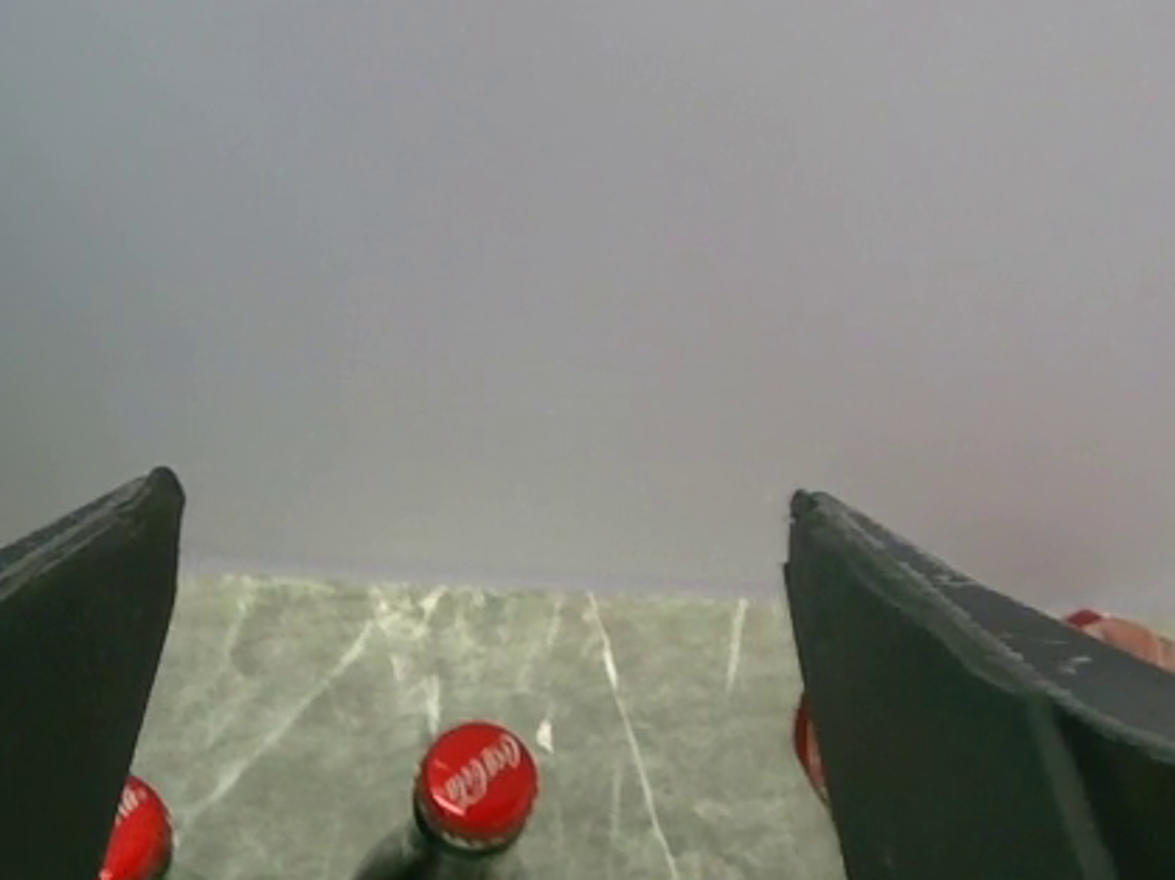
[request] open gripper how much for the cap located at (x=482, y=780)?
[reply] 2.6 cm.
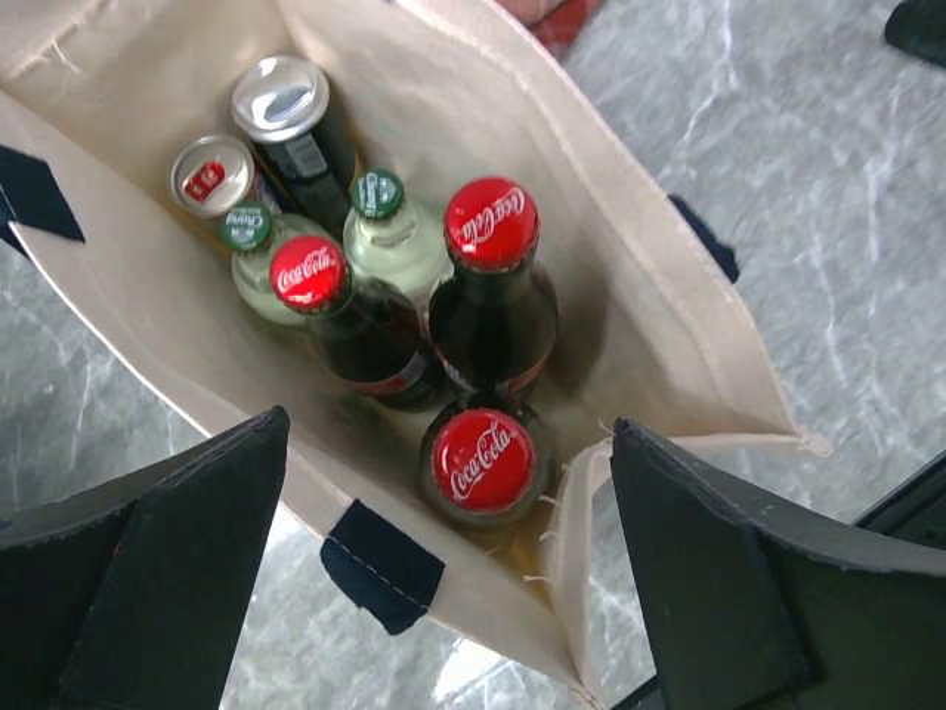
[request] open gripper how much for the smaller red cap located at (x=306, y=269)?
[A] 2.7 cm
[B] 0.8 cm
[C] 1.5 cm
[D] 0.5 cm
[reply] A
